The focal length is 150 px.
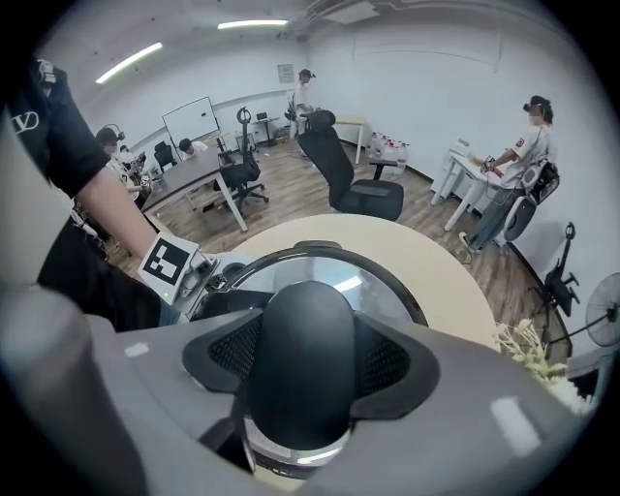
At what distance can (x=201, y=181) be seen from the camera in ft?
3.131

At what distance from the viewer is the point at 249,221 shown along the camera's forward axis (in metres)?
1.748

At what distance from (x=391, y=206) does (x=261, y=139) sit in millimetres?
4563

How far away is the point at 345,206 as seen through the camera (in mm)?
1183

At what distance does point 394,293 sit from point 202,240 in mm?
2064

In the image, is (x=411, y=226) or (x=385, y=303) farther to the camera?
(x=411, y=226)

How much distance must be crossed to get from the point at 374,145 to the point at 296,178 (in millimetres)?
1823

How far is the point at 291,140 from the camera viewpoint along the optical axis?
385.5cm

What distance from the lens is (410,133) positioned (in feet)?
6.254

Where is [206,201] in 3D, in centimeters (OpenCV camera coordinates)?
(-175.1, -69.7, 217.3)

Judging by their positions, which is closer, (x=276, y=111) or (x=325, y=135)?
(x=325, y=135)

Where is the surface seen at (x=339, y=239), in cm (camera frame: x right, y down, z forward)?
(10.5, -0.9, 48.9)

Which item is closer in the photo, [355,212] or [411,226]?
[355,212]

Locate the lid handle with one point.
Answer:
[317,244]

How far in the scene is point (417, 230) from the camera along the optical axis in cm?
145.0

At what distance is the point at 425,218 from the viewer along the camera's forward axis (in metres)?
1.554

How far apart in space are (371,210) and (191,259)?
3.586ft

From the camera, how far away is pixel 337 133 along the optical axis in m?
3.478
